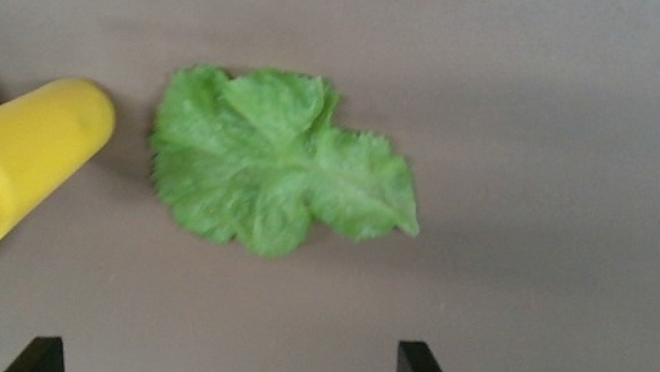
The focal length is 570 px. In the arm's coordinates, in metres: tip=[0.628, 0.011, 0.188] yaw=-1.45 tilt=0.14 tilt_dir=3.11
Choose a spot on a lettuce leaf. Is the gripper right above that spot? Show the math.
Lettuce leaf: pixel (255, 165)
Where the gripper would land: (257, 173)
Offset right in the picture ≈ -0.001 m
Offset up in the picture ≈ 0.005 m
Picture right, in the arm's axes = (cos(yaw), sin(yaw)) = (cos(-1.45), sin(-1.45)) = (0.121, -0.993)
Picture up, in the arm's axes = (-sin(yaw), cos(yaw)) = (0.993, 0.121)
Move = offset right × picture right + offset up × picture up = -0.001 × (0.121, -0.993) + 0.005 × (0.993, 0.121) = (0.005, 0.002) m
Goal = tip + move = (0.628, 0.011) + (0.005, 0.002) = (0.633, 0.013) m
Distance to move = √(0.005² + 0.002²) = 0.005 m
Lined up (within 0.02 m)? 0.005 < 0.02, so yes
